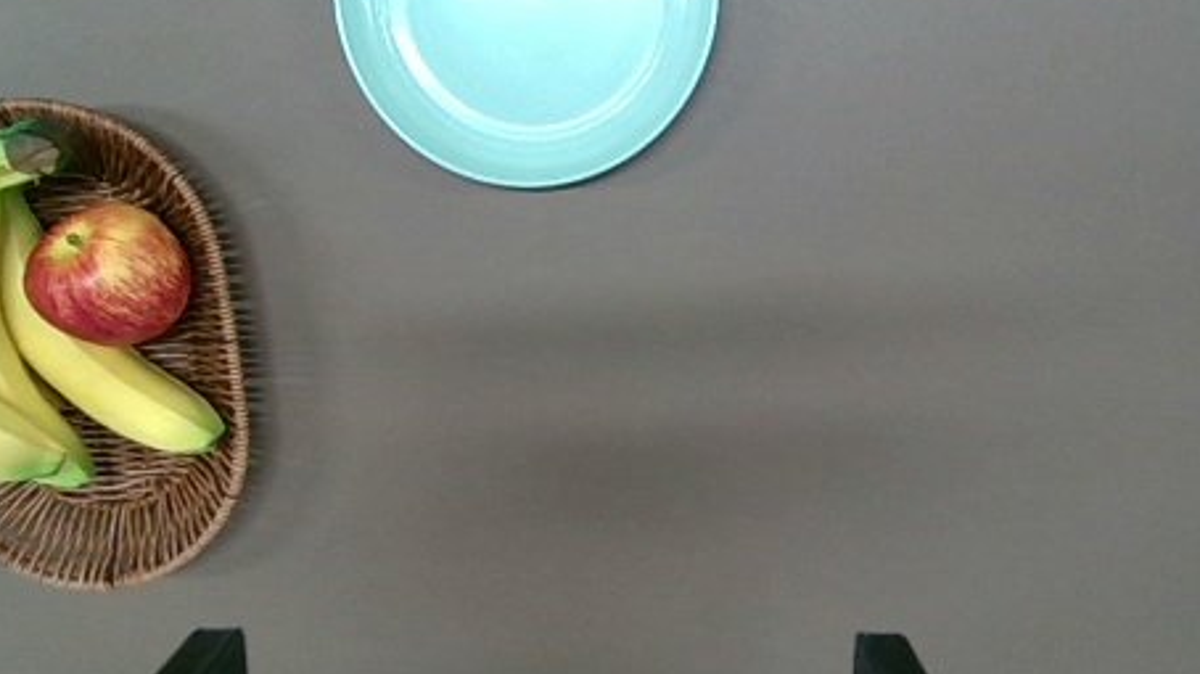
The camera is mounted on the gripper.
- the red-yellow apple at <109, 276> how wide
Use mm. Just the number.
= 74
